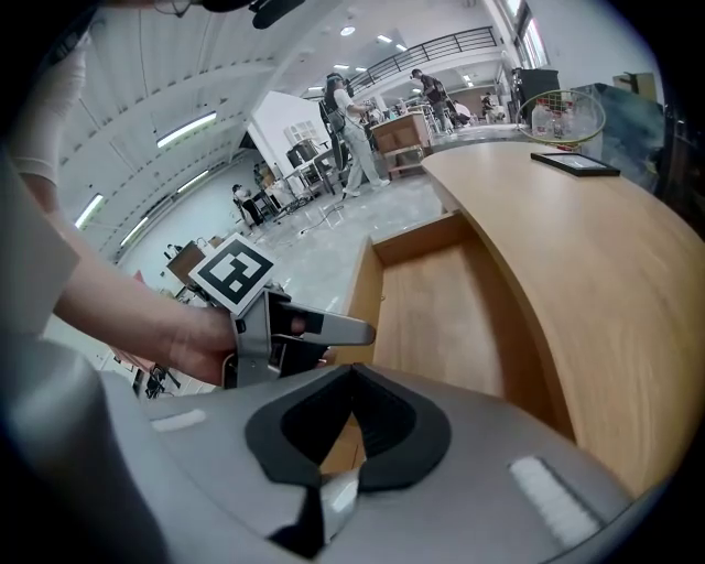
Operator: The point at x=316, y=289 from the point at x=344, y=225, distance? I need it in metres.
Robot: 0.85 m
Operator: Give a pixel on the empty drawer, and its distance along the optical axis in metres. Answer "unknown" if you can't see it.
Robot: x=441, y=308, 0.24 m
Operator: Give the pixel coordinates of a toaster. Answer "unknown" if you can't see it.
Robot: unknown
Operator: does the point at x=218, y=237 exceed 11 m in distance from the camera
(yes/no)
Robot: no
